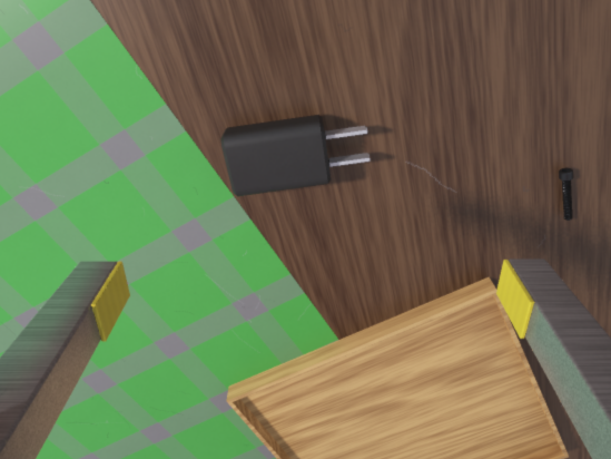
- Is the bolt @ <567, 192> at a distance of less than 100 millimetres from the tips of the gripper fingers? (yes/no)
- no
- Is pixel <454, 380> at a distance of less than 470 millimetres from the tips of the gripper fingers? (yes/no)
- yes
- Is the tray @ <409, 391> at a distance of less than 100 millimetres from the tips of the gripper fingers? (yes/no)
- no
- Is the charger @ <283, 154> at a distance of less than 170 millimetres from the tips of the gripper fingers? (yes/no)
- yes
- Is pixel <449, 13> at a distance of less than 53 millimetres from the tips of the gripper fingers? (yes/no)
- no
